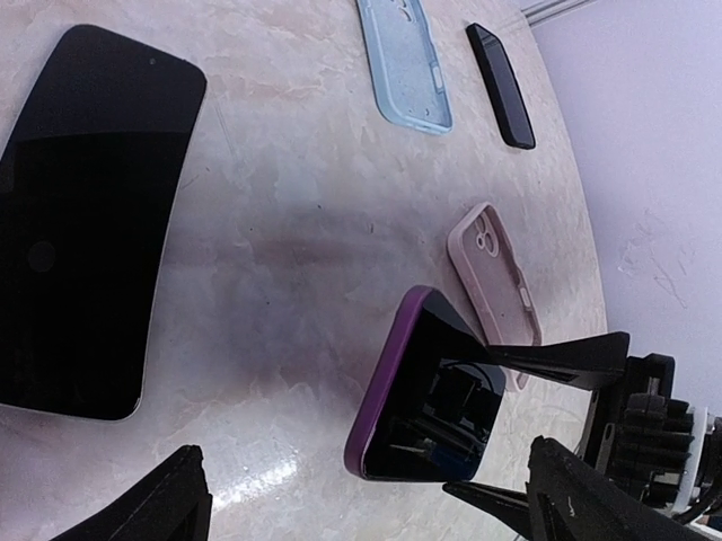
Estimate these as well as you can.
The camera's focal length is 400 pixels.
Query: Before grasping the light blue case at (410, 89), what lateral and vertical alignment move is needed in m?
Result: 0.035 m right and 0.088 m up.
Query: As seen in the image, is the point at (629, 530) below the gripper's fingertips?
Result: Yes.
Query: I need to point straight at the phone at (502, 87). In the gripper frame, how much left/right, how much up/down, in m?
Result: 0.153 m right and 0.098 m up.
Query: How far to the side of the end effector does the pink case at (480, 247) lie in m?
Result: 0.091 m right.
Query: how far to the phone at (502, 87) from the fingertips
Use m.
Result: 0.411 m.
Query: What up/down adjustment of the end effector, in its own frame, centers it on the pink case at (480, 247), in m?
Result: 0.028 m down.
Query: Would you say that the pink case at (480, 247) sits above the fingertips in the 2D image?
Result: Yes.
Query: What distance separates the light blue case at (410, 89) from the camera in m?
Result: 0.268 m.
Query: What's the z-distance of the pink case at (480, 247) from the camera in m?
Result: 0.301 m.
